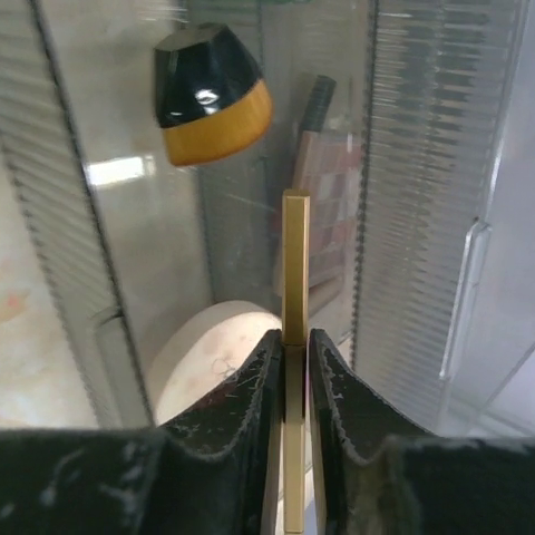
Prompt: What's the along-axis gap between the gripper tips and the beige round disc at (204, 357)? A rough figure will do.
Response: 3 cm

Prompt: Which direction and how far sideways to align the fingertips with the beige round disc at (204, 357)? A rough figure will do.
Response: 4 cm to the left

